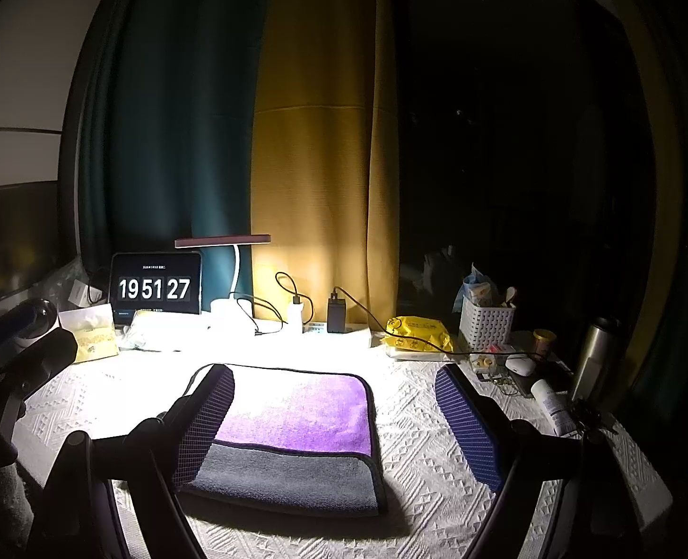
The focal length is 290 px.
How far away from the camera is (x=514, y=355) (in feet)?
1.67

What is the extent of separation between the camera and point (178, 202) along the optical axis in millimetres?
642

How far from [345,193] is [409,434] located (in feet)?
1.50

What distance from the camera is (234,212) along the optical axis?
2.027 feet

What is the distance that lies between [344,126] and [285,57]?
0.674 feet

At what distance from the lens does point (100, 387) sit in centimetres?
34.8

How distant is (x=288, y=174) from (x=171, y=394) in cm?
47.4

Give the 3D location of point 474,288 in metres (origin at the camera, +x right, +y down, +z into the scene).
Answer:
(0.272, 0.018, 0.569)

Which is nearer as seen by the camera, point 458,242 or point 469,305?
point 469,305

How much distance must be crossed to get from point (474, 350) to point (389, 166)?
0.42 metres

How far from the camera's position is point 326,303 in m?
0.66

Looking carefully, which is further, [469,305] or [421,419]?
[469,305]

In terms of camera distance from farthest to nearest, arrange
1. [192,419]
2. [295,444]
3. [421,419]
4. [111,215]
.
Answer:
[111,215] → [421,419] → [295,444] → [192,419]

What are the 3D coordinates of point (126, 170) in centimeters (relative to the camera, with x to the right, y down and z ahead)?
(-57.1, -29.5, 57.3)

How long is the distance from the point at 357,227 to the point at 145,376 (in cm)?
51.3

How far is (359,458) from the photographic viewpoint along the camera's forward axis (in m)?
0.30

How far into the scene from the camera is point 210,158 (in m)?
0.56

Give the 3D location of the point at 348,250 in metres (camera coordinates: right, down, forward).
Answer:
(0.009, -0.061, 0.624)

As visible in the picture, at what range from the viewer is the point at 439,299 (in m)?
0.67

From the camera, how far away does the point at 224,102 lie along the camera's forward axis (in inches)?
20.89

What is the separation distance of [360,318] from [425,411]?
0.30m

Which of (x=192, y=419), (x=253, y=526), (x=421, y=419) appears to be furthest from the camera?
(x=421, y=419)

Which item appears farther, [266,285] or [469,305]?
[266,285]
